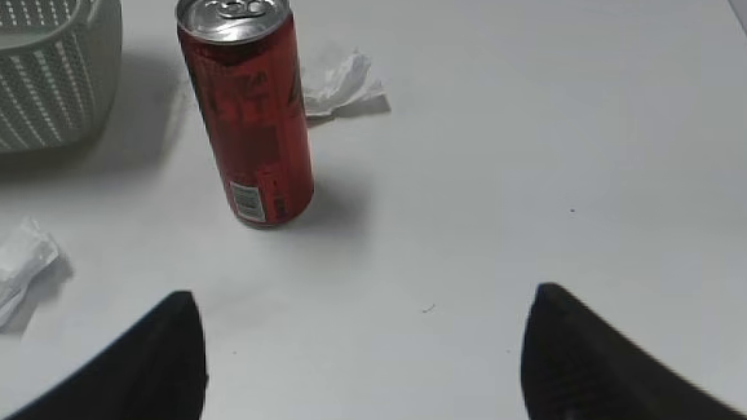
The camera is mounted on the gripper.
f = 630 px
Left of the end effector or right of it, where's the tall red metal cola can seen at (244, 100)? Left
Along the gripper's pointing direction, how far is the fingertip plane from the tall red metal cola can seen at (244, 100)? 20.9 centimeters
